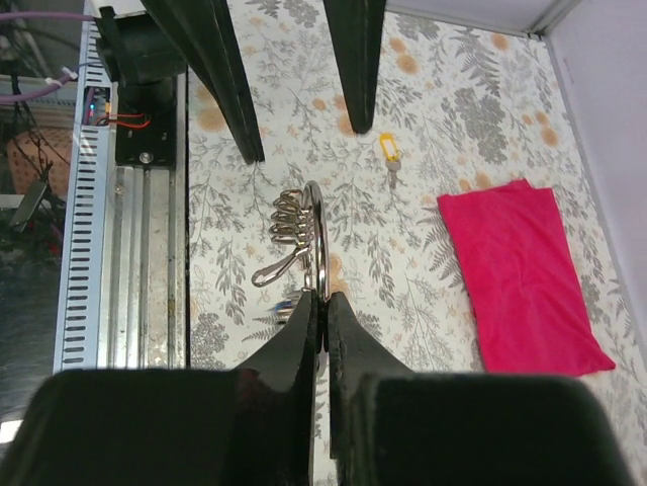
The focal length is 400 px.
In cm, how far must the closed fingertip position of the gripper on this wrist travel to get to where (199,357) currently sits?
34.8

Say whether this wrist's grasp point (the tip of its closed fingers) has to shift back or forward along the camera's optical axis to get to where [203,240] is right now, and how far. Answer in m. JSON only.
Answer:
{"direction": "forward", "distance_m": 0.339}

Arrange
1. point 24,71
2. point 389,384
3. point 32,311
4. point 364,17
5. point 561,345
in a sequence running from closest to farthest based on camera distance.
1. point 389,384
2. point 364,17
3. point 32,311
4. point 24,71
5. point 561,345

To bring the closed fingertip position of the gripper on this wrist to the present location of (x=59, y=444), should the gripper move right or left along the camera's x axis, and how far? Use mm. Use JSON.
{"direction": "left", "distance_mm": 20}

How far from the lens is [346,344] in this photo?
0.09 metres

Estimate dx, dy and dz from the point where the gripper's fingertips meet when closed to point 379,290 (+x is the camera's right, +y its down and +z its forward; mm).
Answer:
(72, 39, 389)

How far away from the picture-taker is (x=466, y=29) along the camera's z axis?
29.58 inches

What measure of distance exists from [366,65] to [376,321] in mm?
426

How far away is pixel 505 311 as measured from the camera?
1.865 ft

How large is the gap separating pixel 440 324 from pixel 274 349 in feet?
1.64

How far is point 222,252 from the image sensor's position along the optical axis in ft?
1.61

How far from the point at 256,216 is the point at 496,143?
17.55 inches

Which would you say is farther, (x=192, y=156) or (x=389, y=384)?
(x=192, y=156)

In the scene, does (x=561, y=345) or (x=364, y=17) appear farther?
(x=561, y=345)

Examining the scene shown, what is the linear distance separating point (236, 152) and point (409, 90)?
32.1cm

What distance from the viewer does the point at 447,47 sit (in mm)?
720

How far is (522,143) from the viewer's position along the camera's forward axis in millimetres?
705

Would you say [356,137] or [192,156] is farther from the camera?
[356,137]

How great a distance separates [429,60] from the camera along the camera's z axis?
0.70 metres

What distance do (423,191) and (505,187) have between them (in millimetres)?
148

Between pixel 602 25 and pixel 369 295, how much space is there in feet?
2.28

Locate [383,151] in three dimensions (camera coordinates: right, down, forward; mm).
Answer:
(87, -148, 608)

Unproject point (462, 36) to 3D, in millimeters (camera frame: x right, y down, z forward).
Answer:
(256, -397, 740)

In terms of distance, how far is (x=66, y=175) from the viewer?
46.4 cm

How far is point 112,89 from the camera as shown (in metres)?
0.51

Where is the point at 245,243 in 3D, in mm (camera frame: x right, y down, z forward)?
(-104, -5, 502)

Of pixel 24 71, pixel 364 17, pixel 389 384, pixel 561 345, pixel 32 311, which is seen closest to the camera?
pixel 389 384
